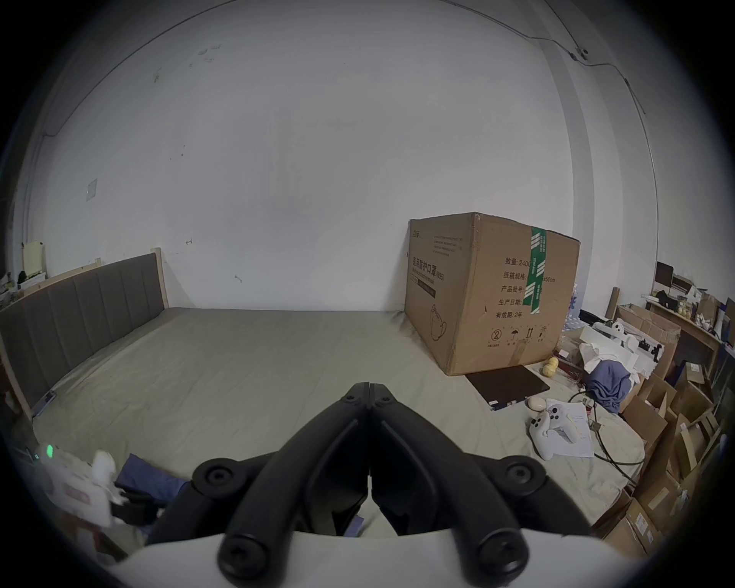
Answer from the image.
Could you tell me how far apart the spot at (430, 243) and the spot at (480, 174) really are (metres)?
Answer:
My estimate is 0.667 m.
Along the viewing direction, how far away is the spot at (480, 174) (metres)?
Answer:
Roughly 1.019 m.
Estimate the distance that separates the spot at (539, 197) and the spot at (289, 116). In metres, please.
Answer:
roughly 1.618 m
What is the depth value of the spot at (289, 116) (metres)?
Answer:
0.840 m.
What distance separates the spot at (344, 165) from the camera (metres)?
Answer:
Around 0.960 m.
